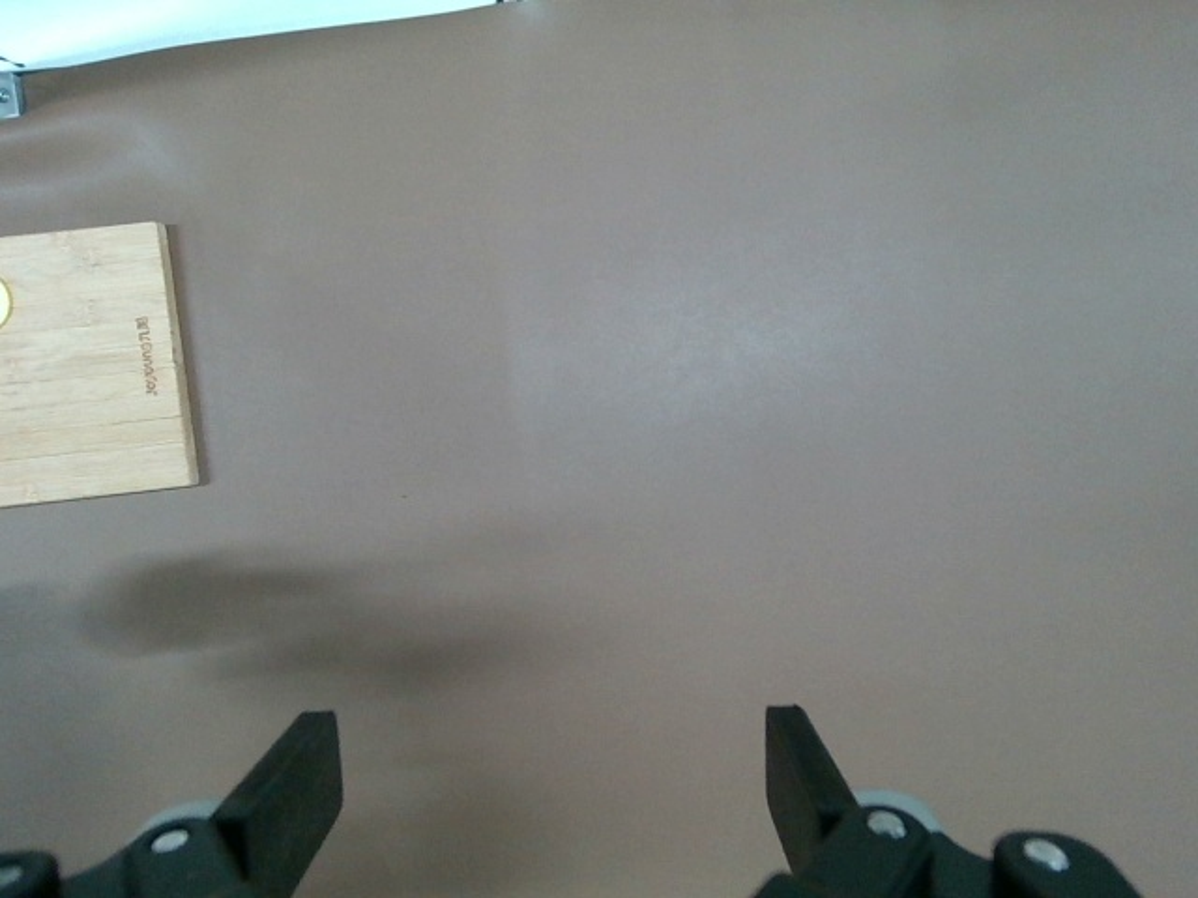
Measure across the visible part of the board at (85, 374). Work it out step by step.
Real span ~ 23.6 cm
Edges: (70, 230), (99, 494)
Span in the image = sqrt((99 - 70)**2 + (494 - 230)**2) = 266 px
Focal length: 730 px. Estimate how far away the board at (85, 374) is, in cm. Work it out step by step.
Distance from the camera = focal length * real span / span in the image = 730 * 23.6 / 266 = 64.8 cm
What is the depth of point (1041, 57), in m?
0.648
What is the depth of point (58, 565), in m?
0.664
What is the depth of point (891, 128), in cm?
65.1
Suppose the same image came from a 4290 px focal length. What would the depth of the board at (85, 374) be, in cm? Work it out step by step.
Distance from the camera = focal length * real span / span in the image = 4290 * 23.6 / 266 = 380.6 cm
